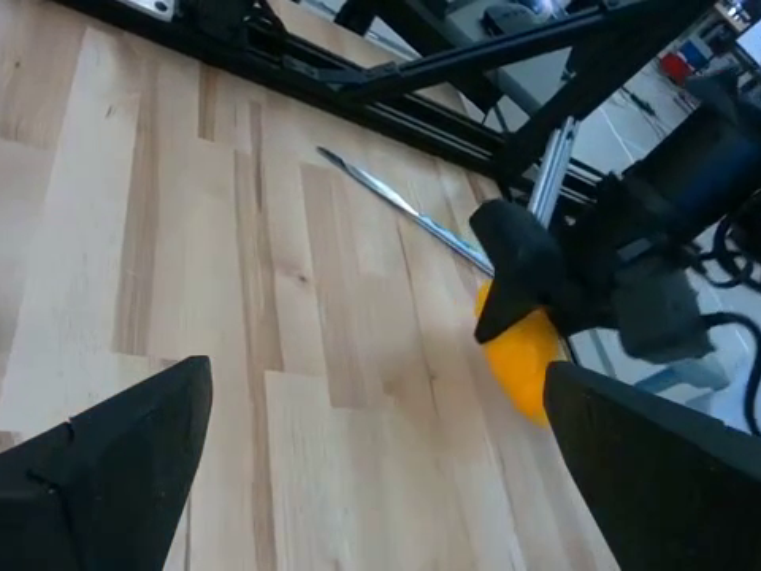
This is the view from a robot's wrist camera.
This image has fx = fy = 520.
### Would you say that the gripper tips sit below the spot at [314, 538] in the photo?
No.

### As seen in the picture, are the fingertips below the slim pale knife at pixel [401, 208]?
Yes.

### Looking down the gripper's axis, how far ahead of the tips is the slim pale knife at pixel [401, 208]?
Approximately 37.2 cm.

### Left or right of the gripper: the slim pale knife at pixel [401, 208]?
Right, no doubt.

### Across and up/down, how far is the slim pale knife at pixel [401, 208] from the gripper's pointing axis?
Shift 5.0 cm right and 3.5 cm down.

